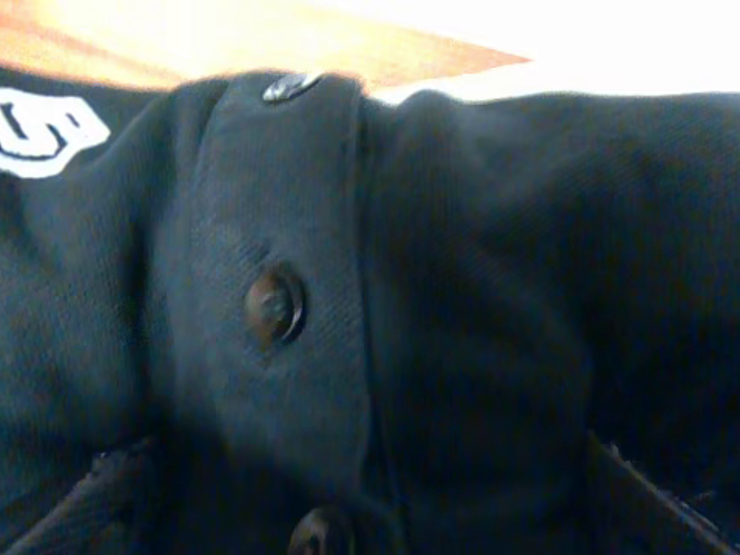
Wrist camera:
[request] move needed by the fingertips to reach the small white logo at [30, 130], gripper frame
Give it in cm. Digits only. Count left and down and forward as positive.
[reply] (6.1, -5.7, 2.2)
